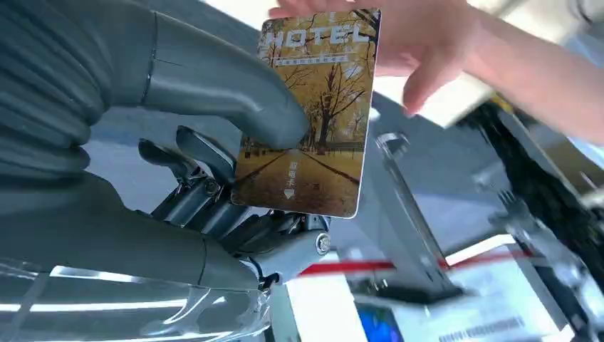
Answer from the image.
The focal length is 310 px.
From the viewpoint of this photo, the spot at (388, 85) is 0.432 m away.
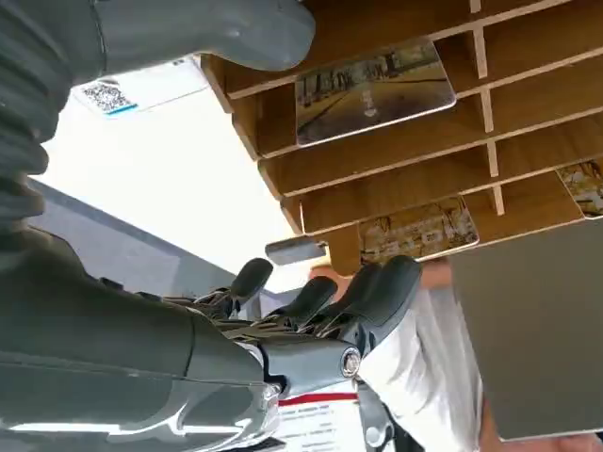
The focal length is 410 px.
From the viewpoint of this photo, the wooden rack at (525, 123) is 0.168 m away.
